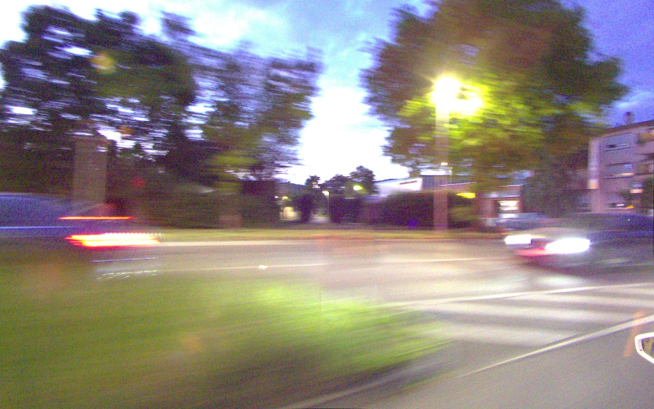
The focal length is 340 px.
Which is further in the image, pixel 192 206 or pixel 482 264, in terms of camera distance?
pixel 192 206

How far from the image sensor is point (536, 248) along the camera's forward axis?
8521mm

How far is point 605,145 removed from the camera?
3668 cm

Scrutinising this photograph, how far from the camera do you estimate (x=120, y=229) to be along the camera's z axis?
4604 mm

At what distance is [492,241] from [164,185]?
15090mm

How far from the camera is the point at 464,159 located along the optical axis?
1510 centimetres

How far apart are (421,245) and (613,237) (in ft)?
17.3

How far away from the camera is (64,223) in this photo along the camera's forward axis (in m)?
4.26

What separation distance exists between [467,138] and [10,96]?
22.2 meters

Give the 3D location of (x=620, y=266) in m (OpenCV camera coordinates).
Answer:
(7.50, 1.46, 8.64)

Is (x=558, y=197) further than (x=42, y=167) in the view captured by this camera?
Yes

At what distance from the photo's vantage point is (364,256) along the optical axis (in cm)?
322

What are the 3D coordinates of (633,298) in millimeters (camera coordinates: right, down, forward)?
(4980, 1438, 5495)

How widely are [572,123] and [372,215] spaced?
10658 mm

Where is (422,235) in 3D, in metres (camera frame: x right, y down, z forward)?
(3.69, 1.09, 13.25)

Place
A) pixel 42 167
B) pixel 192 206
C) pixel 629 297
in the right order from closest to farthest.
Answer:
pixel 629 297 → pixel 192 206 → pixel 42 167

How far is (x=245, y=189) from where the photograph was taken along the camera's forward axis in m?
19.6

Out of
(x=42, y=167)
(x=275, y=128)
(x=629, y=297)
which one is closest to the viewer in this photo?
(x=629, y=297)

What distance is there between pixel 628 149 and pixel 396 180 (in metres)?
42.3

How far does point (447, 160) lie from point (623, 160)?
3162cm

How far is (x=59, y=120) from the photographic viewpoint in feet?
51.1

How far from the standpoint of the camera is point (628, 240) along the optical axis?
26.6 ft

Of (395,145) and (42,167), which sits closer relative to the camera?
(395,145)
